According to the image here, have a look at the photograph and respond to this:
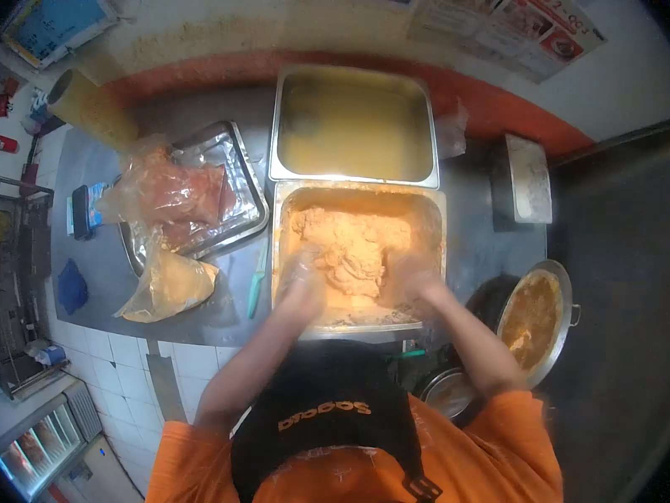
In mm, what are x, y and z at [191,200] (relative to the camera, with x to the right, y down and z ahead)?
(-301, -106, 475)

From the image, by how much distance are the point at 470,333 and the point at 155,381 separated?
1899 millimetres

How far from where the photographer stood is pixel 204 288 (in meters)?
0.498

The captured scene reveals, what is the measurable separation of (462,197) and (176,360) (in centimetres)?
179.1

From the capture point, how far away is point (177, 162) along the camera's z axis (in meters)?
0.526

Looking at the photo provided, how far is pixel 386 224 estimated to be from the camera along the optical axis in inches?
23.03

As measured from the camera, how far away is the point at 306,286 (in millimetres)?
398

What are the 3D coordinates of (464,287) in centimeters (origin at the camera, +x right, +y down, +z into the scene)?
(47.9, 13.6, 86.4)

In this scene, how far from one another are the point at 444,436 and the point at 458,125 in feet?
2.297

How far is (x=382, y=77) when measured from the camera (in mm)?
489

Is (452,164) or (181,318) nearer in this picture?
(181,318)

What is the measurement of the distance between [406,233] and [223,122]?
1.678ft

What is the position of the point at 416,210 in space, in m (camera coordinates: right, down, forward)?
(0.179, -0.090, 0.546)

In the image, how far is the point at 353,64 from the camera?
0.485m

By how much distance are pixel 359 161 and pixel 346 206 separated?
0.109 metres

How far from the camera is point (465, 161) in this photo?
854 mm

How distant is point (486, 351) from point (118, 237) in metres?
0.799

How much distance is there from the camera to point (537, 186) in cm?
82.4

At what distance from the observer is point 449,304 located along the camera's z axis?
1.252ft
